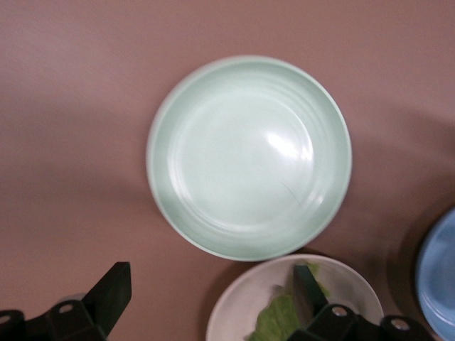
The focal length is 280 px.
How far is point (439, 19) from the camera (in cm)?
28.6
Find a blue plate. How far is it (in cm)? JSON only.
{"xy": [435, 273], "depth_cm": 31.9}
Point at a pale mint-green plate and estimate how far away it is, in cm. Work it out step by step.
Location: (250, 159)
Edges: (146, 158), (351, 158)
Size in the image = 351 - 146 = 205 px
Physical size ≈ 20.1 cm
Distance from the camera = focal length · physical size / size in the image = 280 · 20.1 / 205 = 27.5 cm
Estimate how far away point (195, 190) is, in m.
0.29
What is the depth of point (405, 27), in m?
0.28
